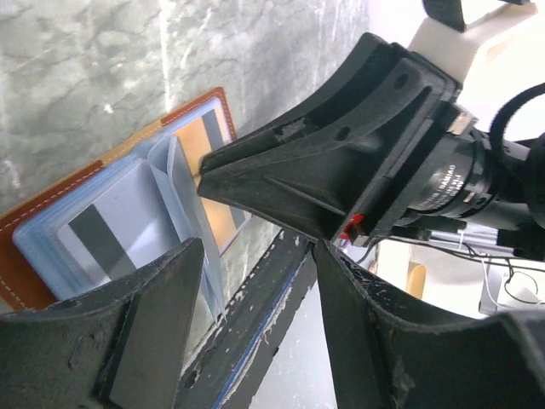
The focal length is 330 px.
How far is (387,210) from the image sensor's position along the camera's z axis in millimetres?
177

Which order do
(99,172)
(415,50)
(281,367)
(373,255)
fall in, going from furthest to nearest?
(373,255), (281,367), (415,50), (99,172)

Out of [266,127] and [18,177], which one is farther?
[266,127]

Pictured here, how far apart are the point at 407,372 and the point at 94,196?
0.132 metres

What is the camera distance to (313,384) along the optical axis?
48.5cm

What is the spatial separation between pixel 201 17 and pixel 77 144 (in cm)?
10.9

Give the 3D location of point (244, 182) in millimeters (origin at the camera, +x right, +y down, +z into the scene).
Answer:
(-14, -13, 176)

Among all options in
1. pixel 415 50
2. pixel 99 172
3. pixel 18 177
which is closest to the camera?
pixel 18 177

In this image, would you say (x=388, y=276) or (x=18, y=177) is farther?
(x=388, y=276)

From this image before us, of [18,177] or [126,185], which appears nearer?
[18,177]

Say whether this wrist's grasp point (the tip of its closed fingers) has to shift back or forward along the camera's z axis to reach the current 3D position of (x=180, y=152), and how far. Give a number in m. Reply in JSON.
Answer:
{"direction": "forward", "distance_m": 0.034}

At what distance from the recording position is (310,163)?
170mm

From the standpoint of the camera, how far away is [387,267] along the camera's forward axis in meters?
0.862

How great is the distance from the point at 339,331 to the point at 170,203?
4.22 inches

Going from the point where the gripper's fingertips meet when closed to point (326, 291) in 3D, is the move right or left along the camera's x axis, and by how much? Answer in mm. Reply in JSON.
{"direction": "right", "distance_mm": 19}

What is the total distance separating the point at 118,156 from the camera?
15.6cm

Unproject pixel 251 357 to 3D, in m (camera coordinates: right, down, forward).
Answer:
(-0.018, 0.133, 0.294)

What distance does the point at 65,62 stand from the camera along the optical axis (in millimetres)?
131

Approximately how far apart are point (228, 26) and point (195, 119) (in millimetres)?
71

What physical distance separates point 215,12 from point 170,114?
7.6cm

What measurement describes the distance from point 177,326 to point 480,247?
2.429 feet

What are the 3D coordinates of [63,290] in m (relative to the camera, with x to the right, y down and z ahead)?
(-0.082, 0.033, 0.130)

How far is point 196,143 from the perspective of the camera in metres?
0.201

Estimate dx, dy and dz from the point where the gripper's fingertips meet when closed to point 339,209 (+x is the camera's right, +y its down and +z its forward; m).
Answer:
(0.035, -0.017, 0.028)

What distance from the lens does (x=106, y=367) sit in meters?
0.066

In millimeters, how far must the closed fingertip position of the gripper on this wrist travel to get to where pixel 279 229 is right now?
178

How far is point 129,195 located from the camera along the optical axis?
6.04 inches
